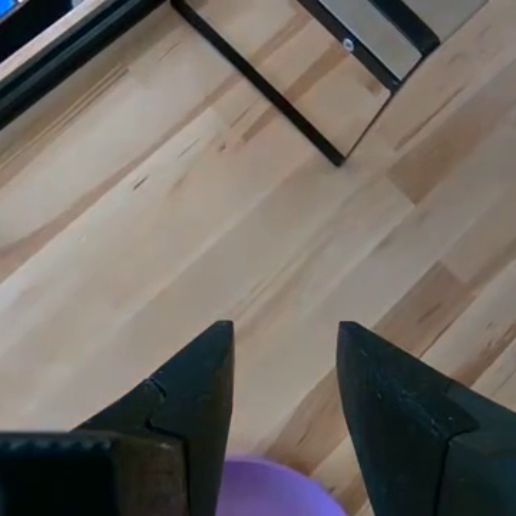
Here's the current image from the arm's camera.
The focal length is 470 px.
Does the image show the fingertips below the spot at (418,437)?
No.
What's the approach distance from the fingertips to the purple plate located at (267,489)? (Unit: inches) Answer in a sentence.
Measured along the approach axis, the fingertips are short of the purple plate located at (267,489) by 6.4 in.
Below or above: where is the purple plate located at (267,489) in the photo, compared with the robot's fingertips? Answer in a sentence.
The purple plate located at (267,489) appears below the robot's fingertips in the photo.
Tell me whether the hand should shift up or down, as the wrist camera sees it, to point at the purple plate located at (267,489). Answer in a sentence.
Per the wrist feed, pointing the jaws at the purple plate located at (267,489) needs a move down.
